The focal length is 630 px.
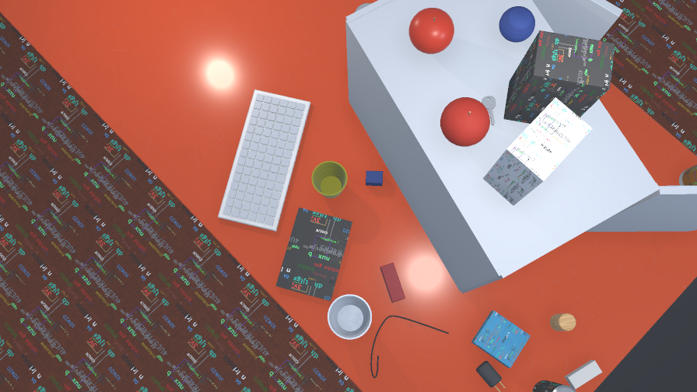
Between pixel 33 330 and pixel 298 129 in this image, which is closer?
pixel 298 129

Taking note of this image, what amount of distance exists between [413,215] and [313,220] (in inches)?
8.51

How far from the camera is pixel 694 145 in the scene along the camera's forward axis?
222.9 centimetres

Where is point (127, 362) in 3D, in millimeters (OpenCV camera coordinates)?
(-733, 553, 2100)

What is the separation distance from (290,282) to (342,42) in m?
0.563

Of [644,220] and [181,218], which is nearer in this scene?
[644,220]

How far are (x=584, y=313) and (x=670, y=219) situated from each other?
0.259 metres

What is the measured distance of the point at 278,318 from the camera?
83.60 inches

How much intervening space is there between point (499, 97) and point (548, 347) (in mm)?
578

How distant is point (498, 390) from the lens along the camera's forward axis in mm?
1297

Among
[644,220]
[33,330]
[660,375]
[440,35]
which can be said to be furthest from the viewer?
[33,330]

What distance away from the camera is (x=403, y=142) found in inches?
44.20

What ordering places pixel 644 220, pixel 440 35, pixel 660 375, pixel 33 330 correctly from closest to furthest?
1. pixel 440 35
2. pixel 644 220
3. pixel 660 375
4. pixel 33 330

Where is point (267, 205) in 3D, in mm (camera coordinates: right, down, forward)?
(-175, 21, 1369)

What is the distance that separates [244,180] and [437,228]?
43.9 cm

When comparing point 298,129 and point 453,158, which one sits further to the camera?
point 298,129

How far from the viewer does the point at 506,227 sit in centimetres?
98.5

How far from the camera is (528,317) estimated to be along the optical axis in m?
1.327

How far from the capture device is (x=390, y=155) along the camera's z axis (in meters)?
1.289

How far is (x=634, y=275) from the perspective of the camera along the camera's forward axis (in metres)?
1.343

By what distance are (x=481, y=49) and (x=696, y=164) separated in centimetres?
61.4

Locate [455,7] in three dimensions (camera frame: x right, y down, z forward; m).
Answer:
(0.180, -0.317, 1.065)

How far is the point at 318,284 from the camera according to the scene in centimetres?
133.7
